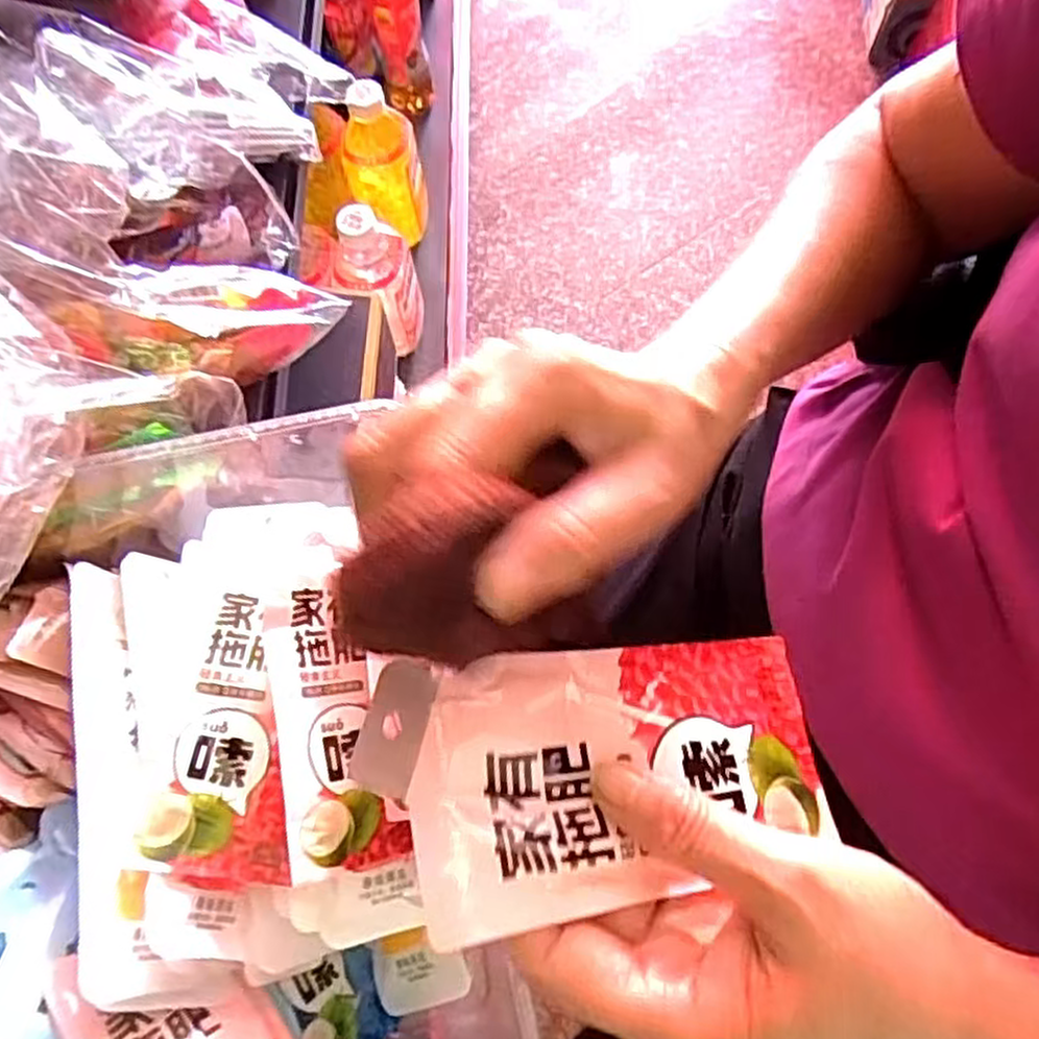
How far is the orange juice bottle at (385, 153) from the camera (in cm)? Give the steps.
Edges: (373, 80), (412, 248)
Actual span ≈ 20.0 cm
Apparent span = sqrt((412 - 373)^2 + (248 - 80)^2) = 172 px
Focal length ≈ 780 px
Distance from the camera = focal length * actual span / apparent span = 780 * 20.0 / 172 = 90.7 cm
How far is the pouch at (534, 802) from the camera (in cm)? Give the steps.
Edges: (354, 779), (791, 671)
Actual span ≈ 13.5 cm
Apparent span = sqrt((791 - 354)^2 + (779 - 671)^2) = 450 px
Distance from the camera = focal length * actual span / apparent span = 780 * 13.5 / 450 = 23.4 cm
